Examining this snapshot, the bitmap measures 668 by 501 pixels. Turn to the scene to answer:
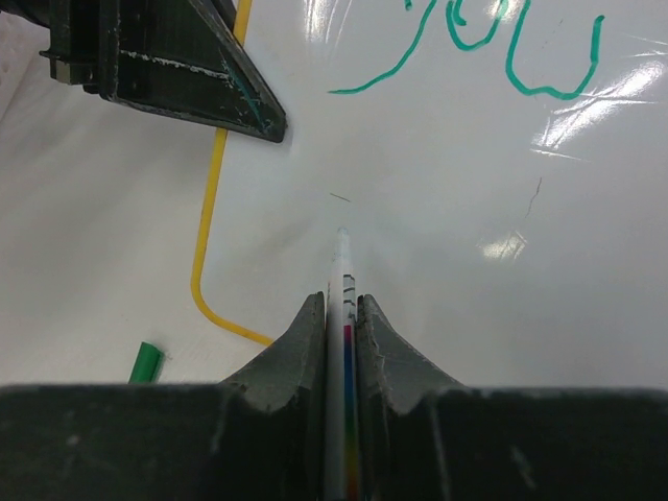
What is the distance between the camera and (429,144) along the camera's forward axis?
21.0cm

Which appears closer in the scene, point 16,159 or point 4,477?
point 4,477

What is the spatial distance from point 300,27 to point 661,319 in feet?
0.742

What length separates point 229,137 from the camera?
0.240 m

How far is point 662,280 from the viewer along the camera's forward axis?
0.212 meters

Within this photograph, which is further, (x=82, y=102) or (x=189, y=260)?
(x=82, y=102)

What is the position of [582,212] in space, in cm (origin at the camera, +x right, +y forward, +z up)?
(11.5, 20.5, 1.8)

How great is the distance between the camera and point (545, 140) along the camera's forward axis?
193 millimetres

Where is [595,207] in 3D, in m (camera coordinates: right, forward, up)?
(0.120, 0.202, 0.020)

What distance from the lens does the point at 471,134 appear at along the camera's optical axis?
0.661ft

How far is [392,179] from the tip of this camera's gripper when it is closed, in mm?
96

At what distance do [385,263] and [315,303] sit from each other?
12.1 centimetres

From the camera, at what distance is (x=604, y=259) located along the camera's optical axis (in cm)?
21.5

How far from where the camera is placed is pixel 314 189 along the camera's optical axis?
0.239m

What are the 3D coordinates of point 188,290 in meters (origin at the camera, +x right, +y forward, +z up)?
(-0.101, 0.316, -0.028)

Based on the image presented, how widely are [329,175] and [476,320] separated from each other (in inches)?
4.46

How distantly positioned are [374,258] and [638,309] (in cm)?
13.7

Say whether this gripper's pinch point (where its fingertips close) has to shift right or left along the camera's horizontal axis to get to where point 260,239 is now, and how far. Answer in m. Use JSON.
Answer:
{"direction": "left", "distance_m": 0.045}

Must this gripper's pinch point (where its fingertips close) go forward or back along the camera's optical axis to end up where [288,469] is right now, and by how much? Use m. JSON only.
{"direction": "back", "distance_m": 0.088}

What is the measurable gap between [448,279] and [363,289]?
0.048 m

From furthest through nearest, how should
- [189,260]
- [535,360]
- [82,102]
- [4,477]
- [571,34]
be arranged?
[82,102] → [189,260] → [535,360] → [571,34] → [4,477]

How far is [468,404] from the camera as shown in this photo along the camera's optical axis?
0.108ft

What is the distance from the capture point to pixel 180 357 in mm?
297

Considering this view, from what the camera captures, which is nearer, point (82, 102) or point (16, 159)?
point (16, 159)

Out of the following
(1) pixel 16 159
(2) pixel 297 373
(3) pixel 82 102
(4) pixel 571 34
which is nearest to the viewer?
(2) pixel 297 373

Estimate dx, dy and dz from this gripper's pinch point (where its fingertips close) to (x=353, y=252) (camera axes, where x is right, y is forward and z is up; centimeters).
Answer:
(0.8, 9.9, 1.6)

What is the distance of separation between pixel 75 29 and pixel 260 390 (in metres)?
0.196
